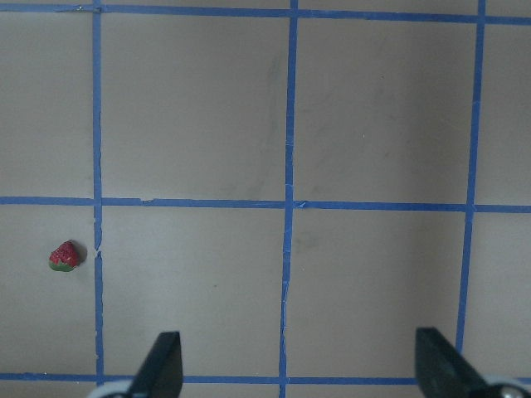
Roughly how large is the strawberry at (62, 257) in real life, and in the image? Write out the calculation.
True size ~ 3.3 cm
Endpoints: (57, 248), (69, 271)
Apparent size = sqrt((69 - 57)**2 + (271 - 248)**2) = 26 px
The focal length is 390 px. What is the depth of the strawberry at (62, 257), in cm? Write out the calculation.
Distance = focal length * true size / apparent size = 390 * 3.3 / 26 = 49.5 cm
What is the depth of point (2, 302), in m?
0.495
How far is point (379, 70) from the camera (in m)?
0.485
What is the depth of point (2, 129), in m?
0.478
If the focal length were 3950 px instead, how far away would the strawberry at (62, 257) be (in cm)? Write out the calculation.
Distance = focal length * true size / apparent size = 3950 * 3.3 / 26 = 501.3 cm
